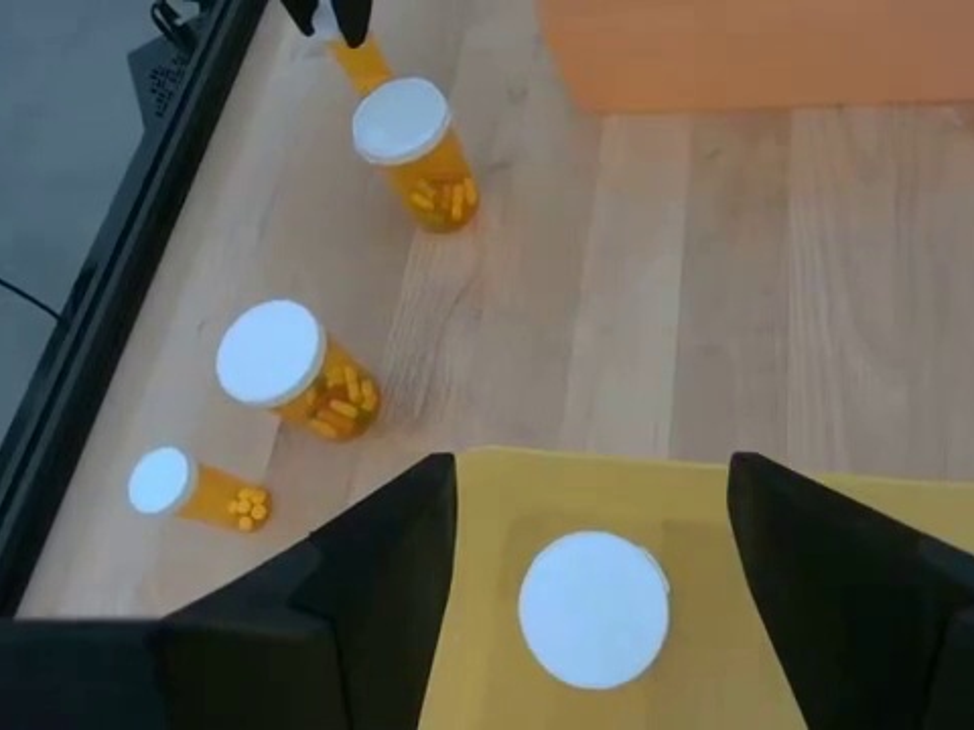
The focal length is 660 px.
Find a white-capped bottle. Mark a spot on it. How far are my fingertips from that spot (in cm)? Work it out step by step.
Where the fingertips would meet: pixel (598, 486), depth ≈ 11.0 cm
White-capped bottle: pixel (595, 605), depth ≈ 19.3 cm
Forward = object depth − fingertip depth = 19.3 − 11.0 = 8.3 cm
Right of the fingertips ≈ 0.7 cm
Down from the fingertips ≈ 5.0 cm
Straight-line distance = √(forward² + right² + down²) = √(8.3² + 0.7² + 5.0²) = 9.7 cm
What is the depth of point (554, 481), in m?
0.221
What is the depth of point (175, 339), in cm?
35.5
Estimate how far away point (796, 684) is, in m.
0.086
